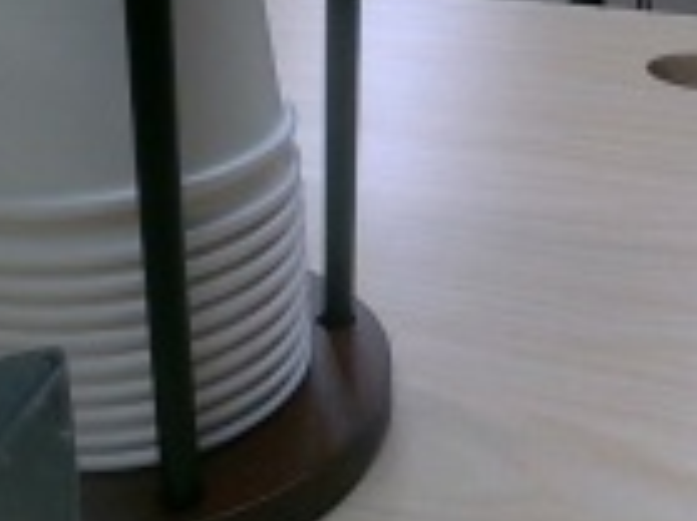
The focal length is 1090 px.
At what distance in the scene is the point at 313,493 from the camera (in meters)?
0.195

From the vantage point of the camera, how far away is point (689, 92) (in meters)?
0.407

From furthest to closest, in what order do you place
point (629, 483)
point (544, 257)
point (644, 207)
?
1. point (644, 207)
2. point (544, 257)
3. point (629, 483)

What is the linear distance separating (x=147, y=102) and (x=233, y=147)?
0.102 ft

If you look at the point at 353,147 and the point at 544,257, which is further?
the point at 544,257

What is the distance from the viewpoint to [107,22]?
0.542 ft

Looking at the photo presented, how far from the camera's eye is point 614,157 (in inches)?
13.84

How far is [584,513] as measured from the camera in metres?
0.198

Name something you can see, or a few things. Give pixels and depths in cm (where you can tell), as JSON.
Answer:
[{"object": "cup holder", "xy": [243, 458], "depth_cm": 19.7}, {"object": "black wire rails", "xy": [147, 117]}]

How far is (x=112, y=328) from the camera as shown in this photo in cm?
18.2

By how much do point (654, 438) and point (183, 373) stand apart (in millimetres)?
100

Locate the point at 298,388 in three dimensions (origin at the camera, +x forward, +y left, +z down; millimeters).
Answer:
(218, 10, 26)

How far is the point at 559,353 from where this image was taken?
248 mm

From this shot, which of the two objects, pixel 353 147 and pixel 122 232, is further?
pixel 353 147

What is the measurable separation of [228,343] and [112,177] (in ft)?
0.125

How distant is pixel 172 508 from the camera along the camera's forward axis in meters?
0.185

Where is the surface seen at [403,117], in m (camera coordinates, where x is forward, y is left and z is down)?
(0.389, -0.020, -0.050)

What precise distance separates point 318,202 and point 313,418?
0.126 m
